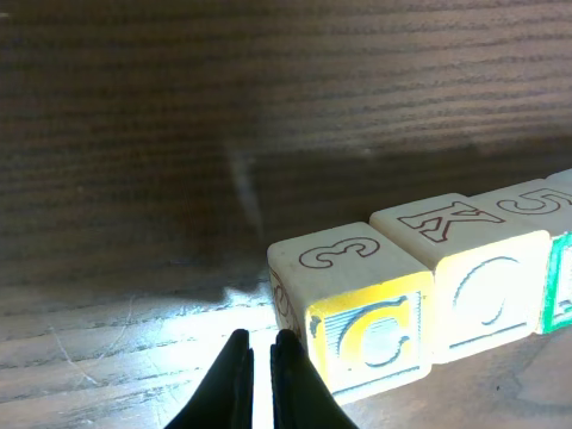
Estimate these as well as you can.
please estimate depth for point [182, 75]
(in centimeters) 8.5
How long would a straight line from point [150, 134] to point [341, 366] be, in centimeters? 6.7
So which is further, point [150, 134] or point [538, 166]? point [538, 166]
